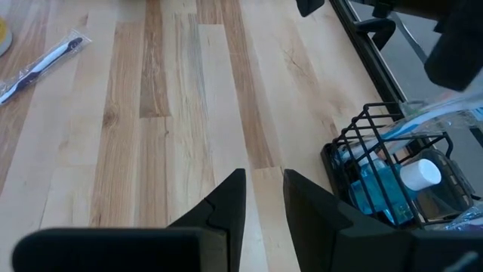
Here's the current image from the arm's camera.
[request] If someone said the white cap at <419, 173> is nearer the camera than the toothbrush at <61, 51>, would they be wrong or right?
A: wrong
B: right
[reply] B
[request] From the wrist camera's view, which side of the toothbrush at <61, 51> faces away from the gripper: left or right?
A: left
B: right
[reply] A
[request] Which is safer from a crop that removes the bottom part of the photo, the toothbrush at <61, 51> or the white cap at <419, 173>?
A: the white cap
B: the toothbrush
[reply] B
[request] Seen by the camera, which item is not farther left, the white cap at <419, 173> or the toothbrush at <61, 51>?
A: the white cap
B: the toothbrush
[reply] A
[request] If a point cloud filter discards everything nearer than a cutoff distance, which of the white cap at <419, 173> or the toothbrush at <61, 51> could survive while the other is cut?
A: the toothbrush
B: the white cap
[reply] A
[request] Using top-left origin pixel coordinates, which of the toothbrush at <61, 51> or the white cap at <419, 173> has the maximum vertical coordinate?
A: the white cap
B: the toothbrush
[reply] A
